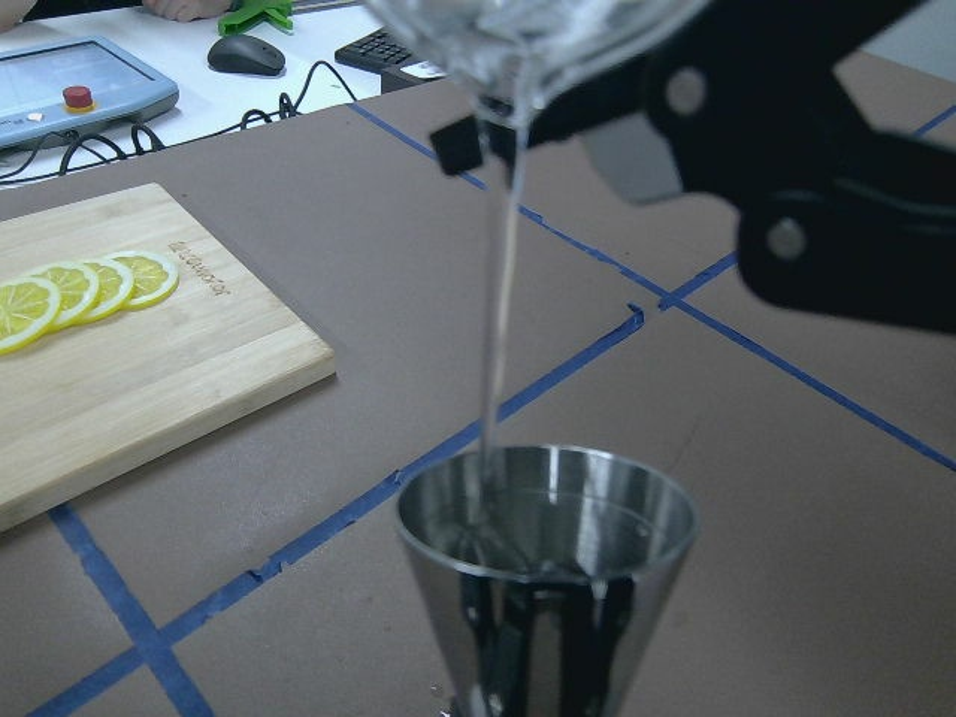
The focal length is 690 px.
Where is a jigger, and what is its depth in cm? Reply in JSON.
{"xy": [545, 556], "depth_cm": 18.3}
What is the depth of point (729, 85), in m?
0.09
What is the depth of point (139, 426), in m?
0.35
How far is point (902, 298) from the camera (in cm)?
9.1
